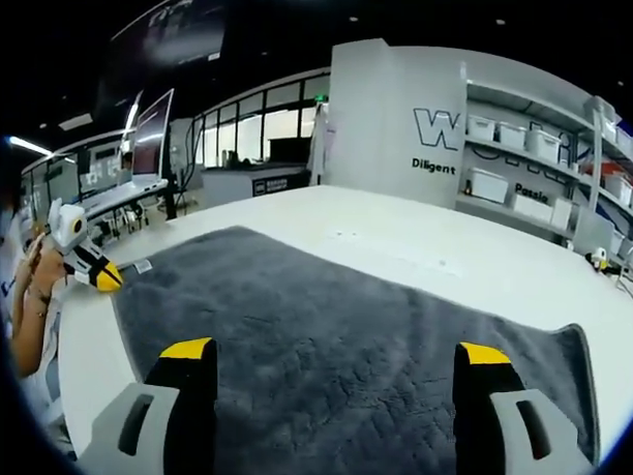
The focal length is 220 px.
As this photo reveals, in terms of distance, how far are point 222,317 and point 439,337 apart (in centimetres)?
24.4

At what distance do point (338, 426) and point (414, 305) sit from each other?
0.183m

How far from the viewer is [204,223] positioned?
0.547 m

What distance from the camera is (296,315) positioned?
23.8cm

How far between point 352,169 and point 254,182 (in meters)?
1.234

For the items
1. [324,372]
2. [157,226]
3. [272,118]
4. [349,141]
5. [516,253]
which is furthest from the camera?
[272,118]

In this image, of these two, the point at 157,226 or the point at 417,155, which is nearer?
the point at 157,226

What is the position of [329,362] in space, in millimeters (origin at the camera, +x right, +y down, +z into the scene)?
(10, 114, 176)

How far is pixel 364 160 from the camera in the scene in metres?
2.581

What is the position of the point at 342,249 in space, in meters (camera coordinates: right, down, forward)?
(0.050, 0.024, 0.413)

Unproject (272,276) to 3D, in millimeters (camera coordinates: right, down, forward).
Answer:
(-64, 57, 311)

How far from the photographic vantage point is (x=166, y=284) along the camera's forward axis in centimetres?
27.1

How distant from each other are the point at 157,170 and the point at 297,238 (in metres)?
0.401

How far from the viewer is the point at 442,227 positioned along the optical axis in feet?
1.905

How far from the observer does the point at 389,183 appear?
2.557 m

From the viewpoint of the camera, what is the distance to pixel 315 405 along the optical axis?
135 millimetres

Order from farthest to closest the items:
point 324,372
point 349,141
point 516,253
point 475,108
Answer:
point 349,141
point 475,108
point 516,253
point 324,372

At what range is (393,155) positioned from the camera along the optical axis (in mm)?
2408

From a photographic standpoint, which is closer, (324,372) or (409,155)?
(324,372)

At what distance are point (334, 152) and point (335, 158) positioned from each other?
8.5cm

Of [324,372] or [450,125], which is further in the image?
[450,125]

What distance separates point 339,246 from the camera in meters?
0.425

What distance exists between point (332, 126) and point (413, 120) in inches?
40.17
